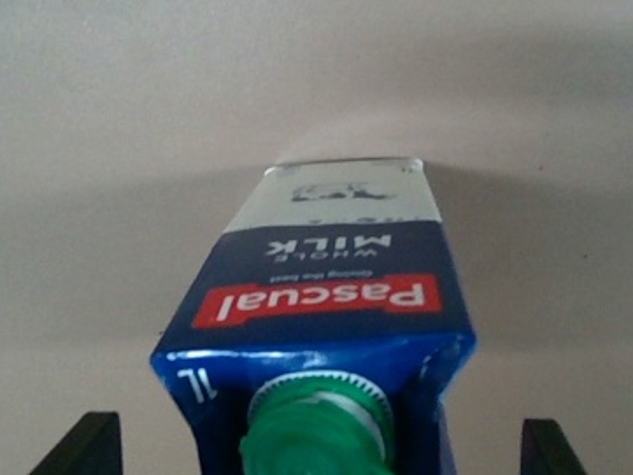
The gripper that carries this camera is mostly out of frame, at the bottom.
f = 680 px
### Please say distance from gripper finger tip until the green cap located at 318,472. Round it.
~3 centimeters.

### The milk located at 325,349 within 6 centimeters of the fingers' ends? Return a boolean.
True

